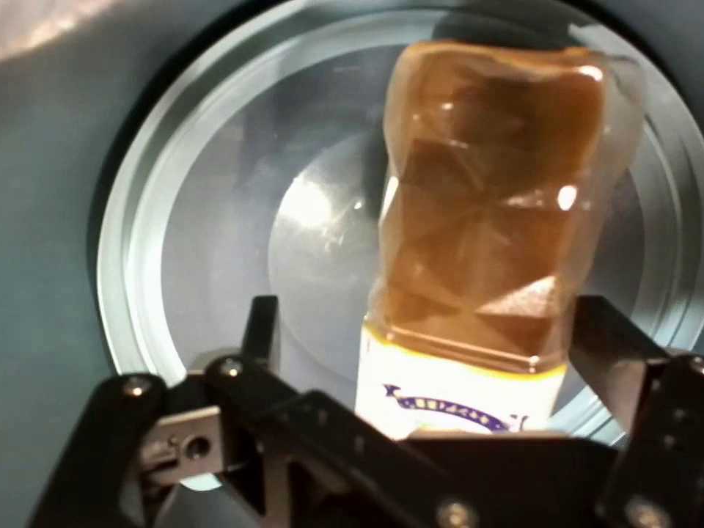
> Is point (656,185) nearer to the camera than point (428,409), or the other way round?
point (428,409)
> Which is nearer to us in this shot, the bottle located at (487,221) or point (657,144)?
bottle located at (487,221)
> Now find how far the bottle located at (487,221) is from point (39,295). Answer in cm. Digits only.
14.9
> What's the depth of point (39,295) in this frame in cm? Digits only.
18.1
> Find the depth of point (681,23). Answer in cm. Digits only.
15.4
